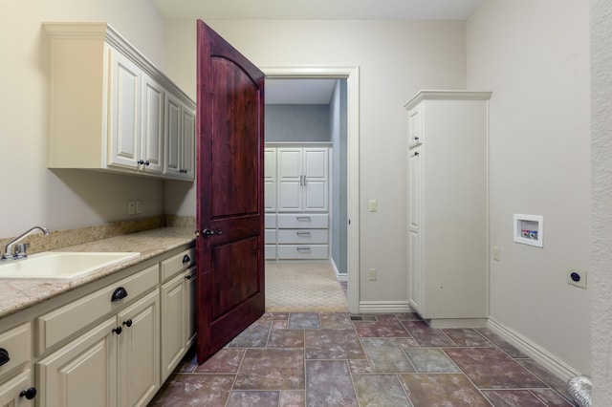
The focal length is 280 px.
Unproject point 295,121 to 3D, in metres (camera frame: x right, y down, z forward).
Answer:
(-0.20, -1.52, 5.27)

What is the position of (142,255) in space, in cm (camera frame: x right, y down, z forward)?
(-81, 26, 140)

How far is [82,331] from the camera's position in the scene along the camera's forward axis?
104 cm

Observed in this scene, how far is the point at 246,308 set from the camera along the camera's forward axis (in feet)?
7.98

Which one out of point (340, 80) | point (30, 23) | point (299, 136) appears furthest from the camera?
point (299, 136)

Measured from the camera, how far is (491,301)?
2416 mm

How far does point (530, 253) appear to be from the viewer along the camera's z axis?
2027mm

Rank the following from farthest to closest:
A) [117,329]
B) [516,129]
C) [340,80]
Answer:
[340,80] > [516,129] > [117,329]

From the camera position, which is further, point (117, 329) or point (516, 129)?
point (516, 129)

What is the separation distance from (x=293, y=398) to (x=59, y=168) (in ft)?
6.06

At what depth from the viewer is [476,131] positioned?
2.41 metres

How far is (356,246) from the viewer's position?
9.05 feet

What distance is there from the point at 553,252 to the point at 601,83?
1.84 m

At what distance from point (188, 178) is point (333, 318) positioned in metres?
1.88

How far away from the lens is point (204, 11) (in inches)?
104

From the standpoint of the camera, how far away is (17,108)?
1.40 m

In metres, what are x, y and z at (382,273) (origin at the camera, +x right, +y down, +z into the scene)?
(0.75, 0.69, 2.79)

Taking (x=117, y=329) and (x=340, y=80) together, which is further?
(x=340, y=80)

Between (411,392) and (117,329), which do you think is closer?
(117,329)

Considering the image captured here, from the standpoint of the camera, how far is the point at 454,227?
7.95ft

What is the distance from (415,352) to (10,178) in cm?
263

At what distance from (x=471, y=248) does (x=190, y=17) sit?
3362 millimetres

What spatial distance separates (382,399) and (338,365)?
0.38m
